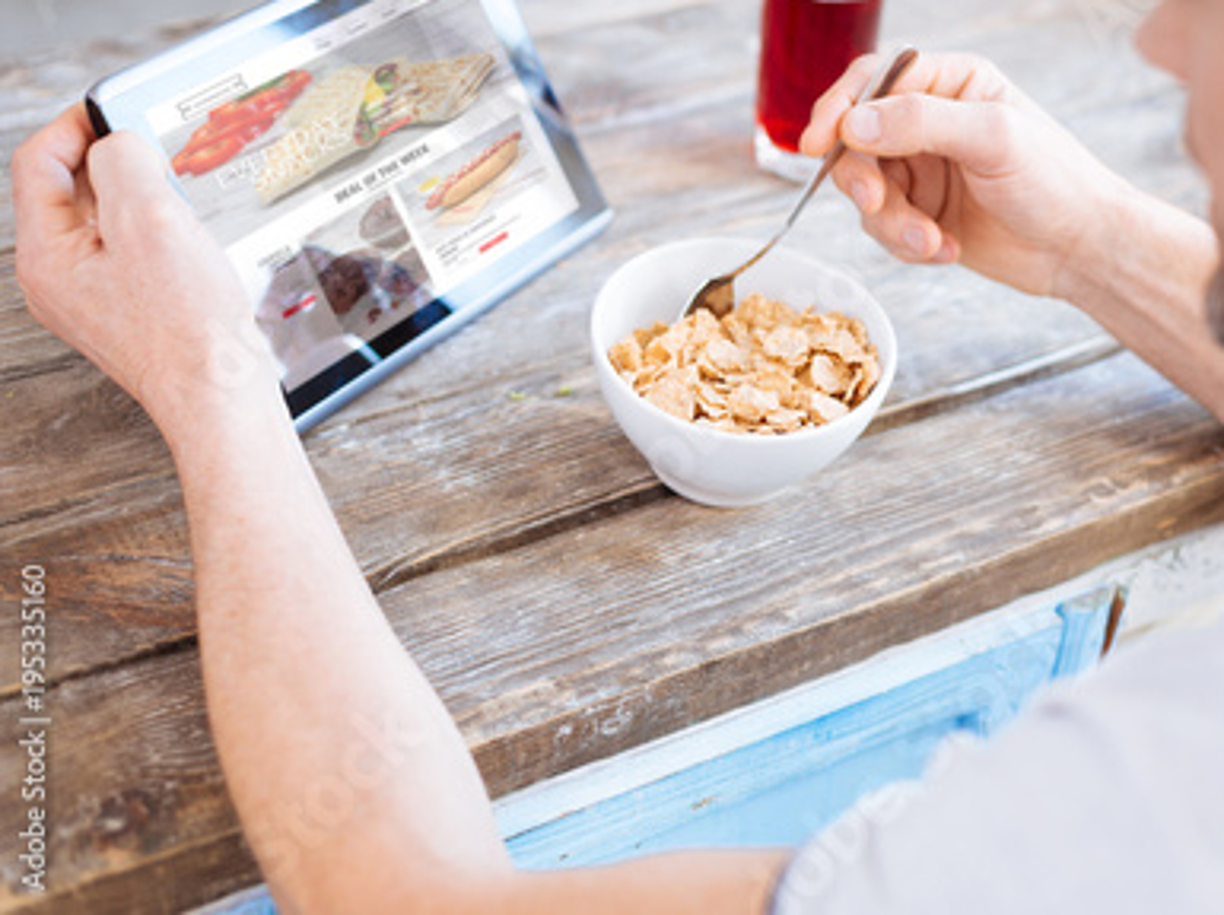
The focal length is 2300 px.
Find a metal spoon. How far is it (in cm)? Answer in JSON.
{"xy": [726, 284], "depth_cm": 101.5}
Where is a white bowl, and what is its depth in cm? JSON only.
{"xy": [710, 446], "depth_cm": 92.5}
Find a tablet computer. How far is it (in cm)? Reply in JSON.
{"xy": [367, 160], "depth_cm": 99.5}
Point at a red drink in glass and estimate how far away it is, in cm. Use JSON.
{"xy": [815, 17], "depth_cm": 113.1}
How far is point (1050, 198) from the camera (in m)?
1.046
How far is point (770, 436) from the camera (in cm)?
92.3
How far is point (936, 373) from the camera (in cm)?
105.1
